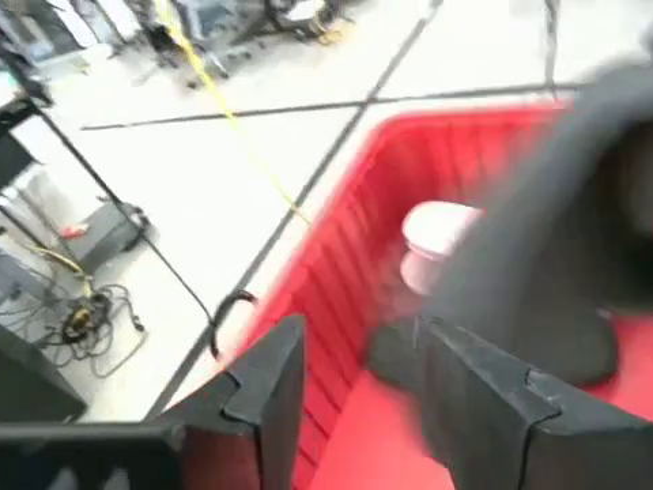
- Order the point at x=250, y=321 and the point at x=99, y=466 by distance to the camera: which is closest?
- The point at x=99, y=466
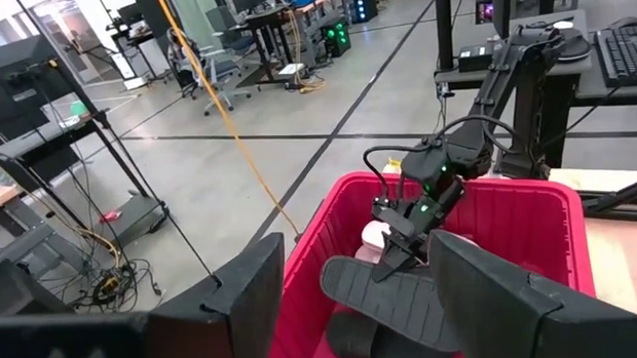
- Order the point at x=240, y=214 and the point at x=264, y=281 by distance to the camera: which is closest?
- The point at x=264, y=281
